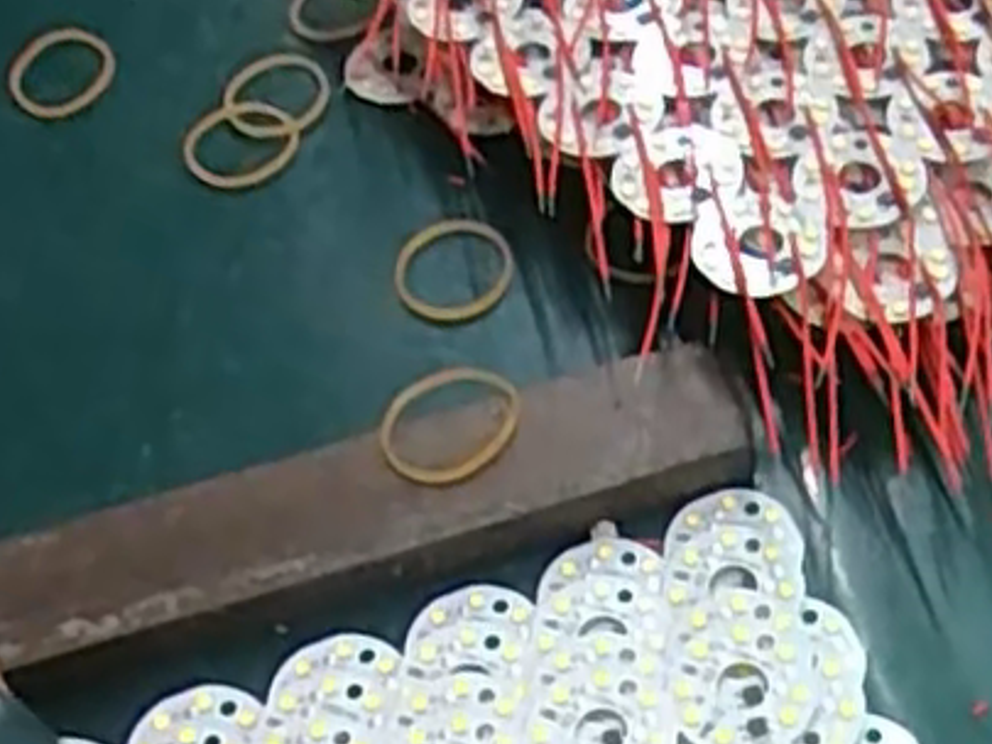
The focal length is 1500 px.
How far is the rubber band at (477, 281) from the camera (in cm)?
39.1
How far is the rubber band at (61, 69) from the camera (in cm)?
44.3
